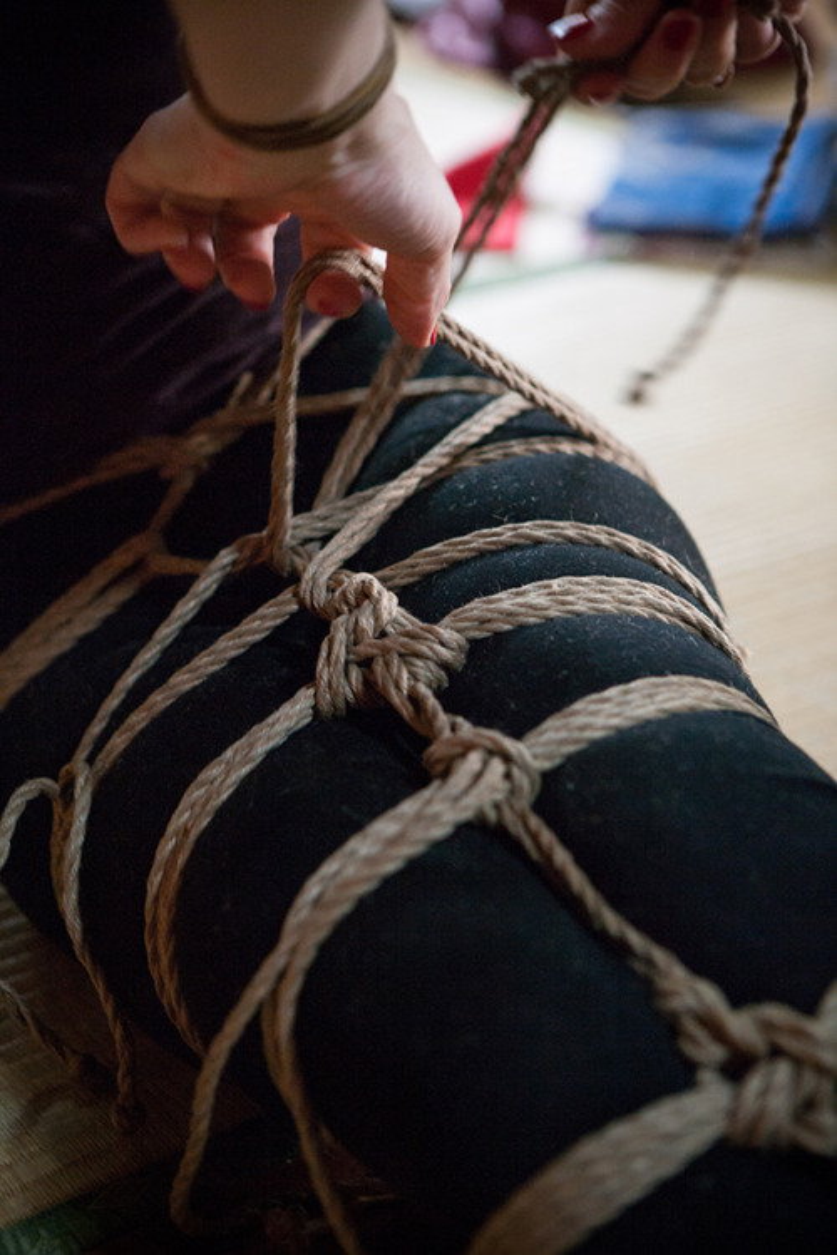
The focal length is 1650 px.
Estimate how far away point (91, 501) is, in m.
0.67
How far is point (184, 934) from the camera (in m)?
0.55
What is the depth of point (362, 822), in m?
0.53
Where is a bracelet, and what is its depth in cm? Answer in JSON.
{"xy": [303, 124], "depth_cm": 50.4}
